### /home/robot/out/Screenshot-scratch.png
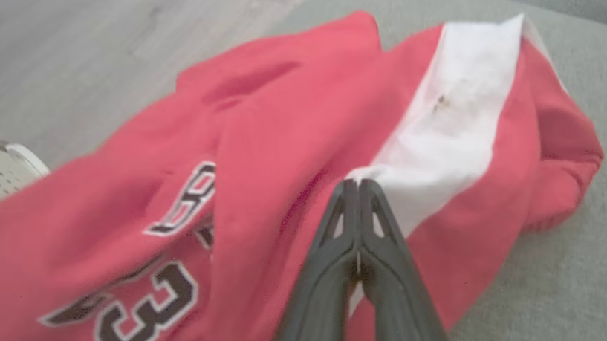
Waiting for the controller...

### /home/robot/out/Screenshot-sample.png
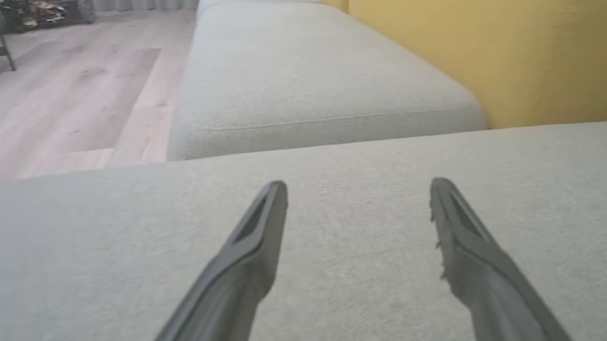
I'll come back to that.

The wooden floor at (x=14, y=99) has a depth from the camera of 1571 millimeters.
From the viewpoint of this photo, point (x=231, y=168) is 392 millimeters away.
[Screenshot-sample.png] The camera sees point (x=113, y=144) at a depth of 1230 millimeters.
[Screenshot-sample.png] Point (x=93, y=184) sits 383 millimeters from the camera.
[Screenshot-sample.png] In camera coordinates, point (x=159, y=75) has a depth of 1798 millimeters.
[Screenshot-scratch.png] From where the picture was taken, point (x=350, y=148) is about 121 millimeters away.
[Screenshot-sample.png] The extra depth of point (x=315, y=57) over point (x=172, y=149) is 128 millimeters.
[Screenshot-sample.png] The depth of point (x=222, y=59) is 760 millimeters.
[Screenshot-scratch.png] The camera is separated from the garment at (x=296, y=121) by 126 millimeters.
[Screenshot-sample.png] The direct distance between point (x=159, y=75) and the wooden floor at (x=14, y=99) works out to 553 millimeters.
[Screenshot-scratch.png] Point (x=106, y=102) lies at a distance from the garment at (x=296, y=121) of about 736 millimeters.
